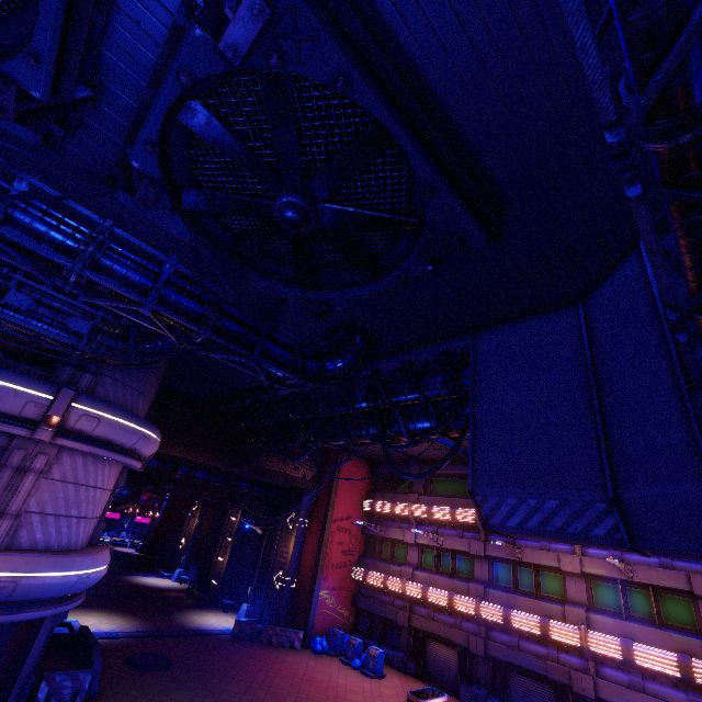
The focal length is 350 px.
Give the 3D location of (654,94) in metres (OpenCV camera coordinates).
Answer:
(1.89, -1.59, 2.19)

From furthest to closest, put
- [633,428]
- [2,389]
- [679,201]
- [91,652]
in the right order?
[91,652] > [2,389] > [633,428] > [679,201]

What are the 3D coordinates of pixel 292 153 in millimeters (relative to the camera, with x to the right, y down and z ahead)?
(-896, -3023, 5359)

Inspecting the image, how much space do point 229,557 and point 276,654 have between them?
475 inches

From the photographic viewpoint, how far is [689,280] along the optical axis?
3.61 meters

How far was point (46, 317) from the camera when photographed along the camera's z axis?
31.5 feet

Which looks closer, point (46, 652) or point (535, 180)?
point (535, 180)

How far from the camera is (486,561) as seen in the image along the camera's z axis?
828 inches

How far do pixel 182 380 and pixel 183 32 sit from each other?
696 inches

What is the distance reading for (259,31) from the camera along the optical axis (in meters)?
3.94

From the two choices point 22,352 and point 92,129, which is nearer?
point 92,129

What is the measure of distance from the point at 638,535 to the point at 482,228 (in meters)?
6.21

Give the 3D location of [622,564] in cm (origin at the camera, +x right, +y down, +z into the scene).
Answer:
(1210, 951, 1564)

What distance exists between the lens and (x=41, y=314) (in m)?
9.55

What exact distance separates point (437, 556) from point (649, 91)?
26157 mm

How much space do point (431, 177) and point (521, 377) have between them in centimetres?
584

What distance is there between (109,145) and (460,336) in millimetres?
9740

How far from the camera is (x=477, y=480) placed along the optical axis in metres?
8.50

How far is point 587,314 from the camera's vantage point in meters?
8.29

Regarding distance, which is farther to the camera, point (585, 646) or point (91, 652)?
point (585, 646)

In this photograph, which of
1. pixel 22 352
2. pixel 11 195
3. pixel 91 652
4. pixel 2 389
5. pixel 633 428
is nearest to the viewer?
pixel 11 195

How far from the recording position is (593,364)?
7.76 meters

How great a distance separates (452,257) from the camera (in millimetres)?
8078
